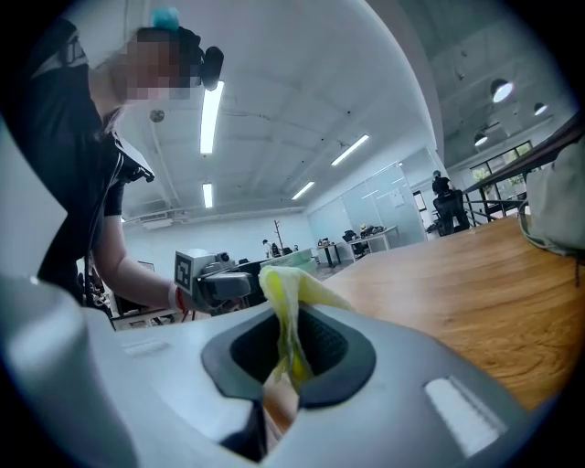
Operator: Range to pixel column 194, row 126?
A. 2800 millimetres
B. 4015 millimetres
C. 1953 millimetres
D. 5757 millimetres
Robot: C
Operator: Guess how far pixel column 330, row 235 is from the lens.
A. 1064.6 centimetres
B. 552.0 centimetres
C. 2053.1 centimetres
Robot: B
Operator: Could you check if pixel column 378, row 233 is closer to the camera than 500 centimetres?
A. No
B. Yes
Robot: B
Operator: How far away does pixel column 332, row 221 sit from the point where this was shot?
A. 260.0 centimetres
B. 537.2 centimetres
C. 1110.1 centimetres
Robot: B
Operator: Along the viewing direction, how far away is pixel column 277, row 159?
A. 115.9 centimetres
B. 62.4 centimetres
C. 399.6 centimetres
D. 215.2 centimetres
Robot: C
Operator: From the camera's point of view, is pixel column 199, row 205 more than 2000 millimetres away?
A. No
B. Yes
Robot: B
